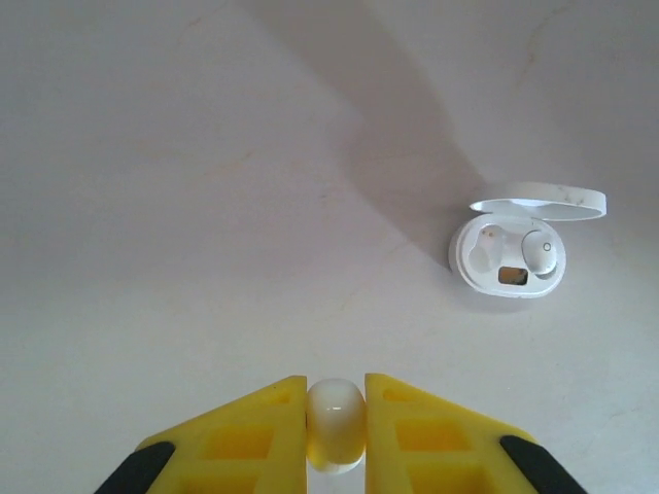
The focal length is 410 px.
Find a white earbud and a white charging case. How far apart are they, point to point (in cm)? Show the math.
White earbud: pixel (336, 423), depth ≈ 8.2 cm
White charging case: pixel (510, 255), depth ≈ 19.8 cm
Offset in the image plane ≈ 9.3 cm
Depth offset = 19.8 − 8.2 = 11.6 cm
Straight-line distance = √(offset in the image plane² + depth offset²) = √(9.3² + 11.6²) = 14.9 cm
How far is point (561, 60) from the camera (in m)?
0.230
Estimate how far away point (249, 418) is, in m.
0.071
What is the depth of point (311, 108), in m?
0.207
